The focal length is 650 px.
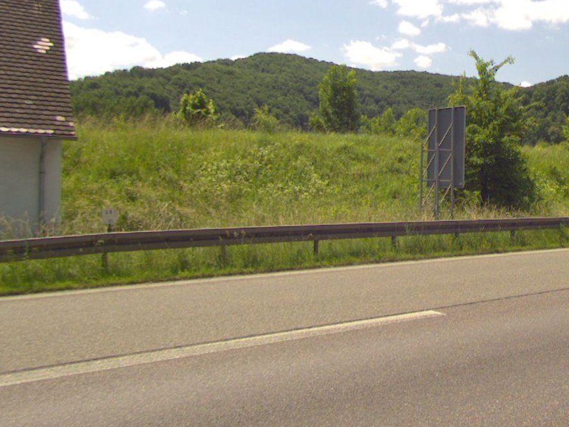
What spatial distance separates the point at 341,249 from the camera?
537 inches

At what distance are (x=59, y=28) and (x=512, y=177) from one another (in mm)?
15135

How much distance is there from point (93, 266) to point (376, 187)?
1586cm

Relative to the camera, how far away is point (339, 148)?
28.2 m

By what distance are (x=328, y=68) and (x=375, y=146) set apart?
8.27 meters

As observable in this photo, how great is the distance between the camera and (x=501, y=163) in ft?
74.4

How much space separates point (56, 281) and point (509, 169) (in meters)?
16.3

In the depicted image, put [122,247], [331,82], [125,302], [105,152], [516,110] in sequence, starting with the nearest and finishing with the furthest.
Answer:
[125,302], [122,247], [516,110], [105,152], [331,82]

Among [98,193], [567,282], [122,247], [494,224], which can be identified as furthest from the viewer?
[98,193]

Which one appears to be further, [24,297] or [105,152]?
[105,152]

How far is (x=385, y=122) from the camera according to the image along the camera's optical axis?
39.8 meters

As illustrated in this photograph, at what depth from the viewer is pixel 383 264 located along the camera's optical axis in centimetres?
1282

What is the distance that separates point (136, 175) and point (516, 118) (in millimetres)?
14642

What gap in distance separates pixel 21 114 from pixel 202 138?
1254cm

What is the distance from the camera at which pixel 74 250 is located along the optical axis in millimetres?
11079

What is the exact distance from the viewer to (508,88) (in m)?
24.1

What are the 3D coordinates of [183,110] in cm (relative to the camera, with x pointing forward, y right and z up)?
(3640, -522, 530)

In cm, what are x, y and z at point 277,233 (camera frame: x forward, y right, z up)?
(1281, -9, -38)

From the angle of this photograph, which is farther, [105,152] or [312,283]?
[105,152]

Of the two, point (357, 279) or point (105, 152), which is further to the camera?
point (105, 152)

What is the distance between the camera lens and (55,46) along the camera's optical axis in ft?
60.8

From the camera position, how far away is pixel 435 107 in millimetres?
16845

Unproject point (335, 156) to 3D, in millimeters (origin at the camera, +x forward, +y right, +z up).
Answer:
(27529, 2184, 2314)
